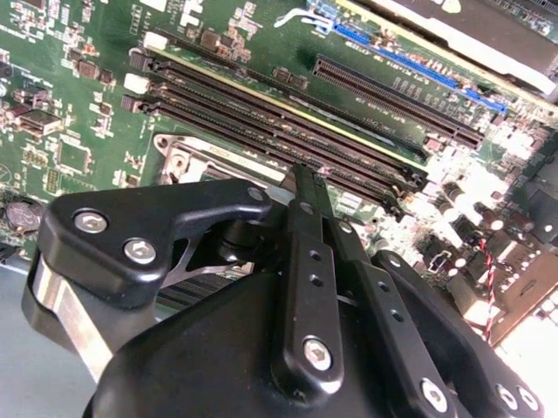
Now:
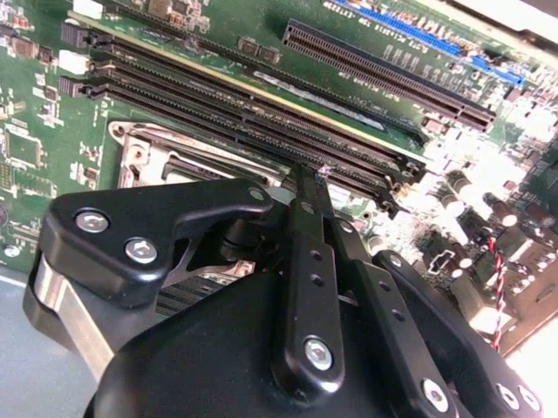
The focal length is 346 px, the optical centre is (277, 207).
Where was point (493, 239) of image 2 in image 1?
[483, 241]
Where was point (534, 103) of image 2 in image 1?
[515, 127]
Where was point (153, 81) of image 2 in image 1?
[199, 101]
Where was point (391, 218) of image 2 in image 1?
[398, 221]
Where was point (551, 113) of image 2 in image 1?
[528, 136]
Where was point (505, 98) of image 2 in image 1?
[491, 123]
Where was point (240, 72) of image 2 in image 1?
[279, 96]
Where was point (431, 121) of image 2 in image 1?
[431, 140]
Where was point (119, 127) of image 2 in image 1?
[163, 139]
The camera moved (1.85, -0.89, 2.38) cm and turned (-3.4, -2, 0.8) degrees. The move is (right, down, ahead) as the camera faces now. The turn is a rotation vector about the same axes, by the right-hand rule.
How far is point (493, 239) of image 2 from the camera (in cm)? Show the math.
Same point in image 1: (483, 241)
Lens distortion: small
With the camera's turn undone = (483, 241) rotated by (3.4, 2, -0.8) degrees = (499, 218)
Shift in y = 218 - 239 = -21 px
Pixels from centre = 218 - 207 = 11 px
Depth = (focal length * move down - pixels from centre * move ahead) / shift = (346 * (-0.89) - 11 * 2.38) / (-21) = (-307.94 - 26.18) / (-21) = -334.12 / (-21) = 15.9 cm
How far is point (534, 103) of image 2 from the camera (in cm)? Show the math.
Same point in image 1: (515, 127)
Lens distortion: small
With the camera's turn undone = (515, 127) rotated by (3.4, 2, -0.8) degrees = (536, 99)
Shift in y = 99 - 103 = -4 px, too small to triangulate
Depth by eye ~ 14.0 cm
